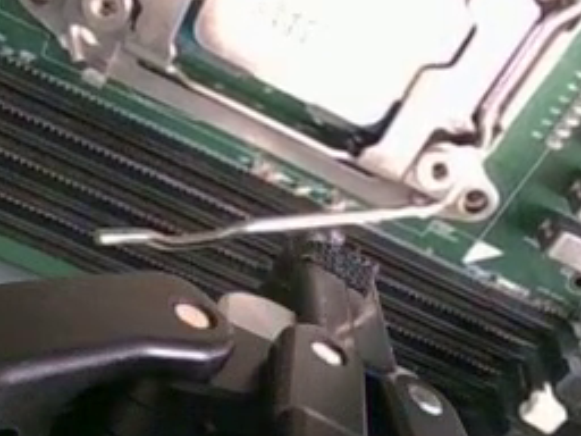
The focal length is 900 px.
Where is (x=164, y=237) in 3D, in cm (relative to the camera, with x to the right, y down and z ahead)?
(-2.7, 0.4, 19.3)

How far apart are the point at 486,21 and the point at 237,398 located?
0.286 ft

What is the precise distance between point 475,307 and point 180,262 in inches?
2.59

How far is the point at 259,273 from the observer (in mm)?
199

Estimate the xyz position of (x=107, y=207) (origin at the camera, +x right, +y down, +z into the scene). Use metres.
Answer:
(-0.039, -0.002, 0.192)

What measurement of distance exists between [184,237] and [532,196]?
0.238ft

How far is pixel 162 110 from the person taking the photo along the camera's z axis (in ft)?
0.595

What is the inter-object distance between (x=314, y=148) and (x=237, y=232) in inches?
0.96

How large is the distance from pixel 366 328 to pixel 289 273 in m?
0.017

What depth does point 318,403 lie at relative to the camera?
106 millimetres

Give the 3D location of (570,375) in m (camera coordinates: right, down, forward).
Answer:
(0.059, 0.033, 0.188)

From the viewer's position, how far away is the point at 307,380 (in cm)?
11.0

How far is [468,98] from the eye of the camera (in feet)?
0.562

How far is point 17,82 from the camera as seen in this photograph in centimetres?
17.6

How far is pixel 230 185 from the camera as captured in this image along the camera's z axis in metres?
0.188

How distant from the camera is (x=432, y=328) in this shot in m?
0.204

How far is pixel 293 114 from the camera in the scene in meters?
0.180
